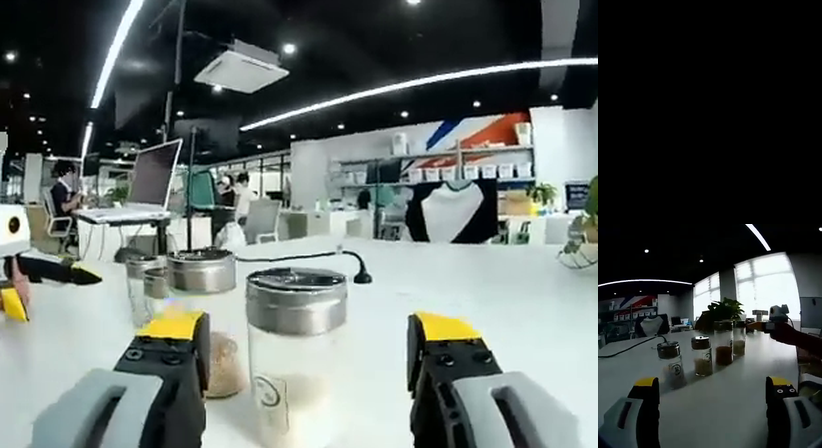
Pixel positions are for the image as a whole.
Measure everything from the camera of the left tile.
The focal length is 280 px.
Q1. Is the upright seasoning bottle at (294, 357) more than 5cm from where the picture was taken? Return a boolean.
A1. True

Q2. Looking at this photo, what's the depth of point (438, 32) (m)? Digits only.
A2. 2.374

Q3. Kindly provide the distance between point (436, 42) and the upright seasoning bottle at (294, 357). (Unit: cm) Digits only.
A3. 377.9

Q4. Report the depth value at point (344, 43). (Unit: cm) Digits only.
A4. 291.6

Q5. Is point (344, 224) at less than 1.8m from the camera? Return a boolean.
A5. False

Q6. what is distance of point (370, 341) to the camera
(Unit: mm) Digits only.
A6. 292

